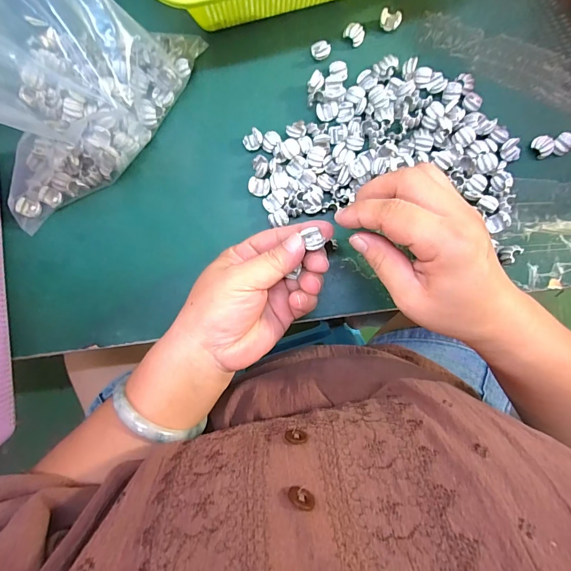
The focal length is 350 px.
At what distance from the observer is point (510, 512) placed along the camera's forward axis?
0.145 m

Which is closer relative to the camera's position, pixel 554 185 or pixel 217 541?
pixel 217 541

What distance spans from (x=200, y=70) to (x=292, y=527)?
337mm

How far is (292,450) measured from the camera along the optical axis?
0.179 m

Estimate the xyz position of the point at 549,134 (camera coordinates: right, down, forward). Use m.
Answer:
(0.216, -0.124, 0.286)

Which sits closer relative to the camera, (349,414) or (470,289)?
(470,289)

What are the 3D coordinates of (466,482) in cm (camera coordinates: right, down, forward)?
(8.2, 8.9, 15.8)

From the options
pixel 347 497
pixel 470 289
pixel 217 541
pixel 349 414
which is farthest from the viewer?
pixel 349 414

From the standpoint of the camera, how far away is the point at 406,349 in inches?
16.14

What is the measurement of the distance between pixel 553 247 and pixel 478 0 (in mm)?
217

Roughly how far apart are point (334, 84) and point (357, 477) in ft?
0.916

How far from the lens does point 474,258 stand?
18.1cm

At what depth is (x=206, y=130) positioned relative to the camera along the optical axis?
300mm

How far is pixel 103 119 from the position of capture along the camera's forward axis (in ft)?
0.944

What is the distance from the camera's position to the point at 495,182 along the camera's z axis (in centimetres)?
27.7

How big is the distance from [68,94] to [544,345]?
0.380 meters

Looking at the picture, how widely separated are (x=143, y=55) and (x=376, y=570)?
1.213ft

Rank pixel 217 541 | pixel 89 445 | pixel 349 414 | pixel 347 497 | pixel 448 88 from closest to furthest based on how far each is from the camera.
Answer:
pixel 217 541
pixel 347 497
pixel 349 414
pixel 89 445
pixel 448 88

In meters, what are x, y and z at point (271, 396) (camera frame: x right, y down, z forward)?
(-0.011, 0.086, 0.271)

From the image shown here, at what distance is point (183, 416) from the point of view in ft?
0.764

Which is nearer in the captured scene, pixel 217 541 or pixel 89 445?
pixel 217 541

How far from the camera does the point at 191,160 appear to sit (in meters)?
0.299

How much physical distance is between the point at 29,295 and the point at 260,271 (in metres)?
0.213
